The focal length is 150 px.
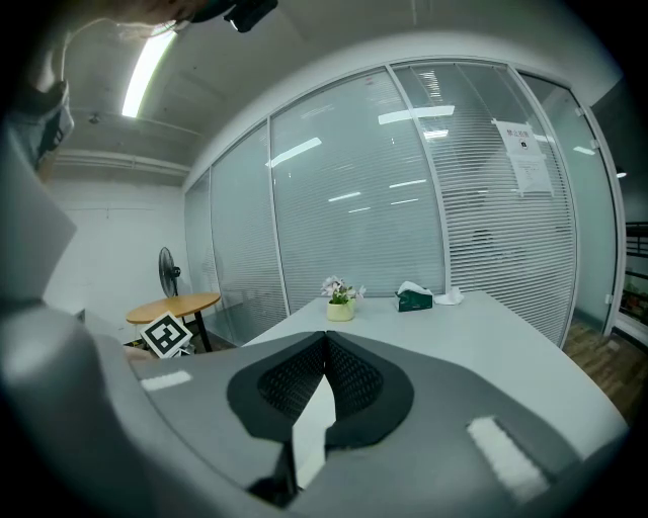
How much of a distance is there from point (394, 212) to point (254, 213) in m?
1.109

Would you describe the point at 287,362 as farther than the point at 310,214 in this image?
No

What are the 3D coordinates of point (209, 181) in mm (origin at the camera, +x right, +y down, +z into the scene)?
(-1539, -982, 1593)

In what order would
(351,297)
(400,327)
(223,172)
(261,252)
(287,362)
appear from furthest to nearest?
(223,172) > (261,252) > (351,297) > (400,327) > (287,362)

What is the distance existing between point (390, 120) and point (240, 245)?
5.133ft

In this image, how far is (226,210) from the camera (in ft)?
4.706

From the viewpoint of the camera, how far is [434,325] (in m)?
0.447

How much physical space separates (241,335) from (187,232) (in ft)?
6.302

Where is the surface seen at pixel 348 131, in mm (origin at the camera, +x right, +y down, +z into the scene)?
(144, -820, 827)

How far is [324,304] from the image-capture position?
0.888m

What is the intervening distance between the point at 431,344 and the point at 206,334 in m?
1.850

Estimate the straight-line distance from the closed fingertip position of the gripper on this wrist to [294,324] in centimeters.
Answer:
62.6

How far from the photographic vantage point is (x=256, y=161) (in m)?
1.188

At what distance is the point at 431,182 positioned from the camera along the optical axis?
26.68 inches

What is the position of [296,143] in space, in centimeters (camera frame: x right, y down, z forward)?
(-23.2, -86.6, 99.9)

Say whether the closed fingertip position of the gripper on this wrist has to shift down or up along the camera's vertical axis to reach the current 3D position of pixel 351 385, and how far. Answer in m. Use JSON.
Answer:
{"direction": "down", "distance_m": 0.024}

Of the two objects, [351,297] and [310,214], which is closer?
[351,297]

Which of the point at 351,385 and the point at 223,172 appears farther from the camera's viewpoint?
the point at 223,172

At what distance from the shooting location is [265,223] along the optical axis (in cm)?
118.8

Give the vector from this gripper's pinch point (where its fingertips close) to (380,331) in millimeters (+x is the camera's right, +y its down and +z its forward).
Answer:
(200, 217, 396)

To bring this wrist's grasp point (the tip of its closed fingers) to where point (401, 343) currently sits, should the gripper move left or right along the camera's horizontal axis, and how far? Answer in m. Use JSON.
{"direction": "right", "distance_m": 0.236}

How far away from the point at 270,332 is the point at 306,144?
1210 millimetres

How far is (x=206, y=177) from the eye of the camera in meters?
1.635

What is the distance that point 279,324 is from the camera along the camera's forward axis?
0.671 meters

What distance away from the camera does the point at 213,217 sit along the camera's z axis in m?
1.573

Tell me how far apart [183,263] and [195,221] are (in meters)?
0.853

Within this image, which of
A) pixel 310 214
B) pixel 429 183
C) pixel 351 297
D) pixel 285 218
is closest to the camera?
pixel 351 297
